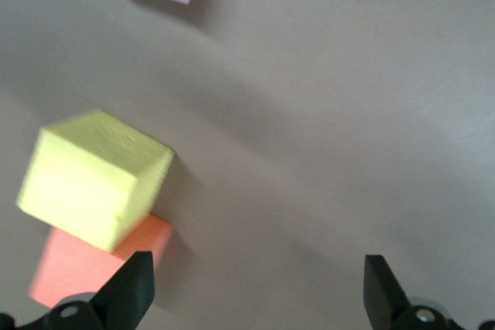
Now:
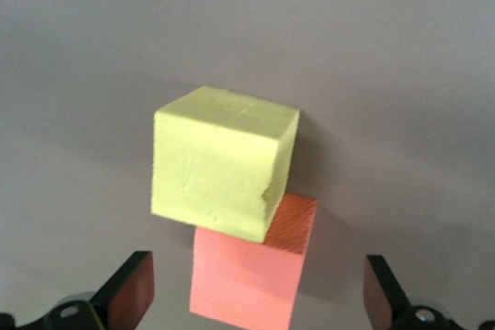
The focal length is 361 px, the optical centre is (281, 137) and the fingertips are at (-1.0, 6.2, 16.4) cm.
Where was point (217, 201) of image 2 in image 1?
[77, 211]
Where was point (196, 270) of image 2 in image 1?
[43, 262]
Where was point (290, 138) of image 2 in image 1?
[157, 172]
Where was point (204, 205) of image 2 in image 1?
[65, 212]
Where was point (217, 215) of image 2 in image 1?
[74, 222]
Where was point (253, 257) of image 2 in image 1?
[99, 262]
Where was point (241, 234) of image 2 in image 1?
[92, 242]
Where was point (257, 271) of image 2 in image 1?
[98, 273]
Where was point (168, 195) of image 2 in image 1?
[36, 197]
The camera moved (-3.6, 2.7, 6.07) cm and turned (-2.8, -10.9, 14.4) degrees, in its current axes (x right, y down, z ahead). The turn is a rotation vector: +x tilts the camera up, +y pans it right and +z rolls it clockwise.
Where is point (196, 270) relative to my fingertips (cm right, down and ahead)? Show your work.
Same point in image 1: (43, 262)
Lens distortion: small
Corrected for the turn = (43, 262) rotated by (2.8, 10.9, -14.4) degrees = (165, 274)
Shift in x = 165 − 196 = -31 px
Pixels from centre = 165 − 281 = -116 px
Depth = (focal length × move right − pixels from centre × move ahead) ÷ shift = (361 × (-3.6) − (-116) × 6.07) ÷ (-31) = (-1299.6 − (-704.12)) ÷ (-31) = -595.48 ÷ (-31) = 19.2 cm
Right of the camera = (x − centre x) × depth ÷ focal length = (196 − 281) × 19.2 ÷ 361 = -4.5 cm
Down from the camera = (y − centre y) × depth ÷ focal length = (270 − 137) × 19.2 ÷ 361 = 7.1 cm
Offset = (right, down, depth) − fingertips = (-4.5, 7.1, 19.2) − (-1.0, 6.2, 16.4) = (-3.5, 0.9, 2.8) cm
Would closing now pinch that exact spot? no
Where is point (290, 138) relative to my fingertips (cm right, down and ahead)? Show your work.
Same point in image 1: (157, 172)
Lens distortion: small
Corrected for the turn = (157, 172) rotated by (2.8, 10.9, -14.4) degrees = (239, 173)
Shift in x = 239 − 290 = -51 px
Pixels from centre = 239 − 281 = -42 px
Depth = (focal length × move right − pixels from centre × move ahead) ÷ shift = (361 × (-3.6) − (-42) × 6.07) ÷ (-51) = (-1299.6 − (-254.94)) ÷ (-51) = -1044.66 ÷ (-51) = 20.5 cm
Right of the camera = (x − centre x) × depth ÷ focal length = (290 − 281) × 20.5 ÷ 361 = 0.5 cm
Down from the camera = (y − centre y) × depth ÷ focal length = (138 − 137) × 20.5 ÷ 361 = 0.1 cm
Offset = (right, down, depth) − fingertips = (0.5, 0.1, 20.5) − (-1.0, 6.2, 16.4) = (1.5, -6.1, 4.1) cm
Would closing now pinch that exact spot? no
